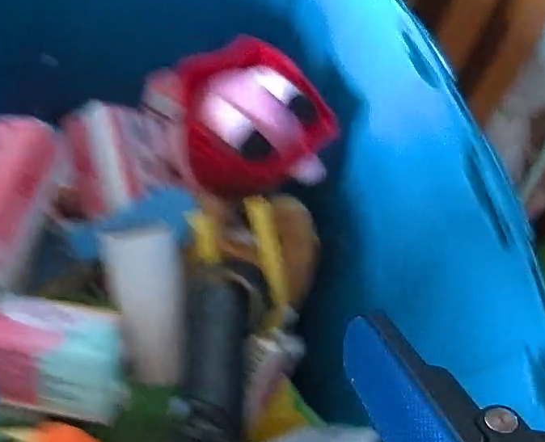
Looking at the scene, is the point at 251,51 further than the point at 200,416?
Yes

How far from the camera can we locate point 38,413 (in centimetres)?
22.0

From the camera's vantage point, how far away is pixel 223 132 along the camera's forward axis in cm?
32.4

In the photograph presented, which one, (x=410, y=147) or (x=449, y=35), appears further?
(x=449, y=35)

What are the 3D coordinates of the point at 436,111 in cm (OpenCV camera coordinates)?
(9.9, -6.0, 27.9)

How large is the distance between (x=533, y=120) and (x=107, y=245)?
0.84m

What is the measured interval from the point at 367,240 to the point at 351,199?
0.04 m

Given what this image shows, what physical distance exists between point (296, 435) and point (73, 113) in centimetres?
36.4

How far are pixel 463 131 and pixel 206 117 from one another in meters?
0.17

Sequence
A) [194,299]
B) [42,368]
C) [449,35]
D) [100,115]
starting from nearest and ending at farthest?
1. [42,368]
2. [194,299]
3. [100,115]
4. [449,35]

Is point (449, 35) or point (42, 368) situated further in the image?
point (449, 35)

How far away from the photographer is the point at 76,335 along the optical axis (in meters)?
0.24

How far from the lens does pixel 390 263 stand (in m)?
0.32

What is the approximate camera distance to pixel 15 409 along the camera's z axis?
215 mm

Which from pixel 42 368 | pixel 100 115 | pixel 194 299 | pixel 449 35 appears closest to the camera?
pixel 42 368

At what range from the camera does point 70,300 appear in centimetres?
31.4

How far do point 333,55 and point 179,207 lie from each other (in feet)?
0.60

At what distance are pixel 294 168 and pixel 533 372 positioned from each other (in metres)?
0.21

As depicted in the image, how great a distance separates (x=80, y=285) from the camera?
1.056 feet

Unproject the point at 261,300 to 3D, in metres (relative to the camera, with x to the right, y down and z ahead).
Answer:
(-0.006, 0.050, 0.311)

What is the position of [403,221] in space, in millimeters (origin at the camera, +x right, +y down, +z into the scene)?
(83, 1, 307)

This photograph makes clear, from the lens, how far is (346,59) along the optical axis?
383 mm

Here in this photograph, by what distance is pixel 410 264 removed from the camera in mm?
294
